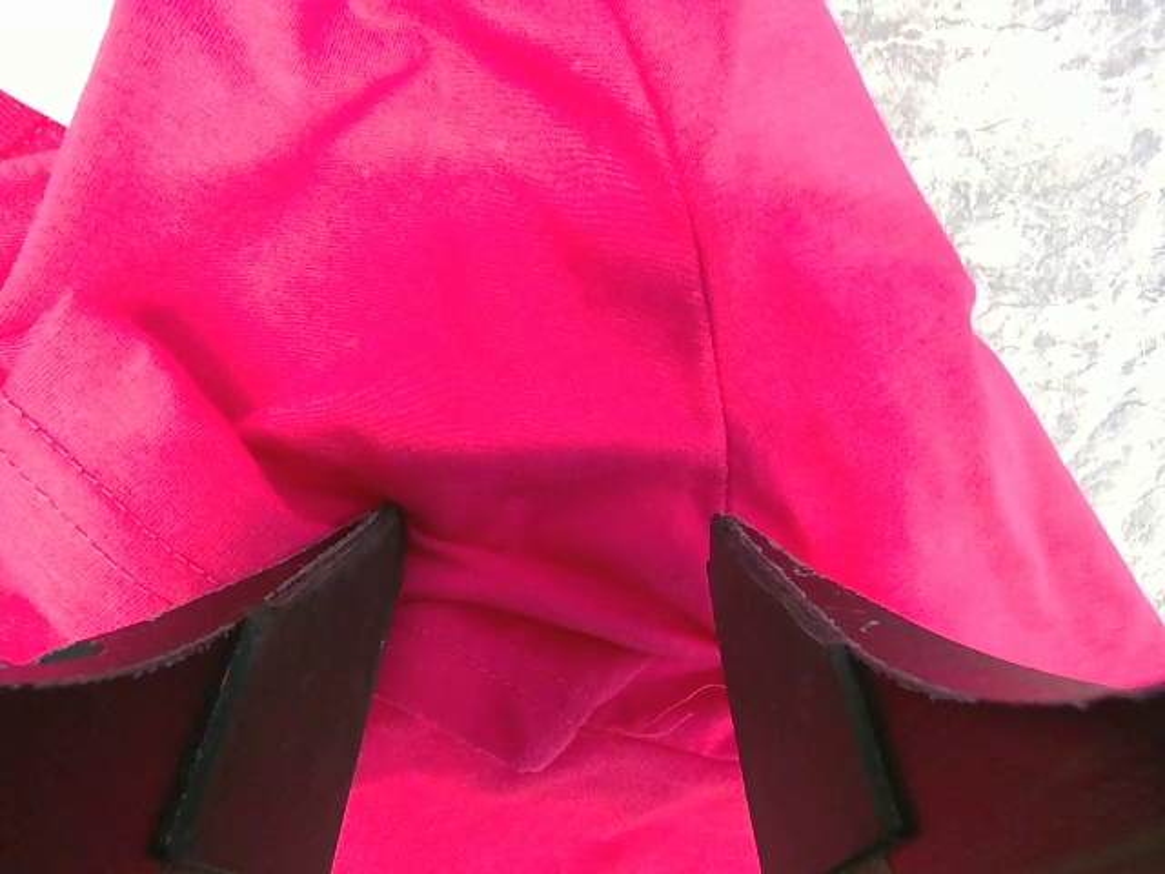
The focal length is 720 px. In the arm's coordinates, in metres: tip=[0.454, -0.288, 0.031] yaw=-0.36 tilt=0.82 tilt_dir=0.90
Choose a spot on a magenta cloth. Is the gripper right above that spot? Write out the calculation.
Magenta cloth: at (572, 281)
Going straight down, the gripper lands at: (551, 526)
Error right in the picture: about 0.005 m
Error up in the picture: about 0.050 m
Picture right, in the arm's axes = (cos(yaw), sin(yaw)) = (cos(-0.36), sin(-0.36)) = (0.936, -0.352)
Picture up, in the arm's axes = (-sin(yaw), cos(yaw)) = (0.352, 0.936)
Move = error right * picture right + error up * picture up = 0.005 * (0.936, -0.352) + 0.050 * (0.352, 0.936) = (0.022, 0.045) m
Goal = tip + move = (0.454, -0.288) + (0.022, 0.045) = (0.476, -0.243) m
Distance to move = sqrt(0.022^2 + 0.045^2) = 0.050 m
Lined up (within 0.02 m)? 0.050 >= 0.02, so no
